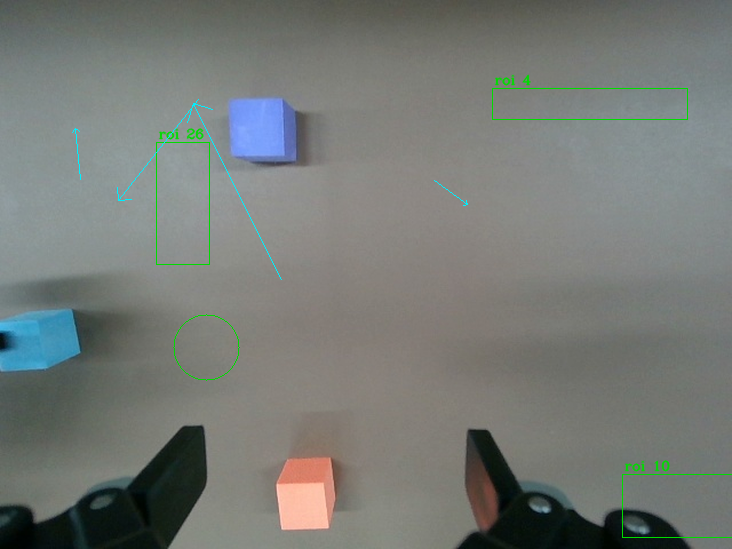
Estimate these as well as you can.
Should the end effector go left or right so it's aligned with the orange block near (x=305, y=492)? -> Left, no doubt.
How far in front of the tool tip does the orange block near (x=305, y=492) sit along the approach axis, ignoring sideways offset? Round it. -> The orange block near (x=305, y=492): 35cm.
